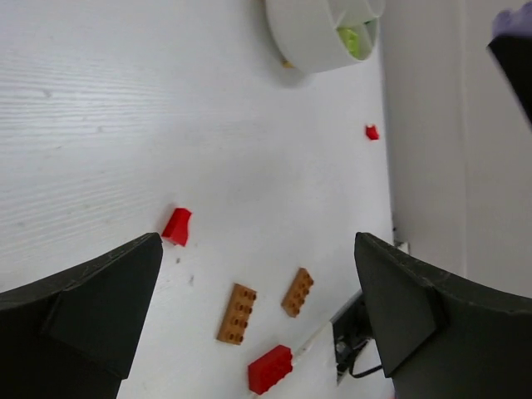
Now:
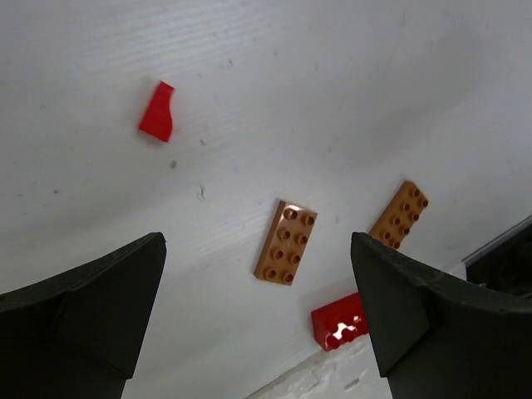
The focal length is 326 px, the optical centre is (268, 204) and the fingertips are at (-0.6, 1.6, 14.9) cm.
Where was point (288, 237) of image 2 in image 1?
[242, 309]
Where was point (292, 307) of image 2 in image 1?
[237, 362]
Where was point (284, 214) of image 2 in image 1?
[239, 292]
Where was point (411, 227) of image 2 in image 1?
[305, 298]
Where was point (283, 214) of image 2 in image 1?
[238, 293]
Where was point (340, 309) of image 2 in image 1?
[267, 361]
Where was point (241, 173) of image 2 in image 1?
[215, 266]
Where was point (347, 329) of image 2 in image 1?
[273, 375]
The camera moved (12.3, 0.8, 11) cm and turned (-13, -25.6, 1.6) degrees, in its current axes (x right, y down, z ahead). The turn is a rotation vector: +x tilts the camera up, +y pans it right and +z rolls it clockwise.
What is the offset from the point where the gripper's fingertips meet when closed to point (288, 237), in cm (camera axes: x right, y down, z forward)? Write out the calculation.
In image 1: (242, 309)
Lens distortion: small
With the camera's turn undone = (242, 309) rotated by (13, 25.6, -1.6) degrees = (394, 233)
Shift in x = 394 − 288 = 106 px
Pixels from centre = 394 − 268 = 126 px
Depth = (focal length × move right − pixels from centre × move ahead) ÷ shift = (326 × 12.3 − 126 × 11) ÷ 106 = (4009.8 − 1386) ÷ 106 = 2623.8 ÷ 106 = 24.8 cm
Right of the camera = (x − centre x) × depth ÷ focal length = (288 − 268) × 24.8 ÷ 326 = 1.5 cm
Down from the camera = (y − centre y) × depth ÷ focal length = (237 − 204) × 24.8 ÷ 326 = 2.5 cm
From the fingertips = (right, down, depth) − fingertips = (1.5, 2.5, 24.8) − (-0.6, 1.6, 14.9) = (2.1, 0.9, 9.9) cm
Would closing now pinch that exact spot? no
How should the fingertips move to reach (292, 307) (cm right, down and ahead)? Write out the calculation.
In image 1: (237, 362)
Lens distortion: small
With the camera's turn undone = (237, 362) rotated by (13, 25.6, -1.6) degrees = (388, 283)
Shift in x = 388 − 292 = 96 px
Pixels from centre = 388 − 268 = 120 px
Depth = (focal length × move right − pixels from centre × move ahead) ÷ shift = (326 × 12.3 − 120 × 11) ÷ 96 = (4009.8 − 1320) ÷ 96 = 2689.8 ÷ 96 = 28.0 cm
Right of the camera = (x − centre x) × depth ÷ focal length = (292 − 268) × 28.0 ÷ 326 = 2.1 cm
Down from the camera = (y − centre y) × depth ÷ focal length = (307 − 204) × 28.0 ÷ 326 = 8.8 cm
From the fingertips = (right, down, depth) − fingertips = (2.1, 8.8, 28.0) − (-0.6, 1.6, 14.9) = (2.7, 7.2, 13.1) cm
Would closing now pinch that exact spot? no
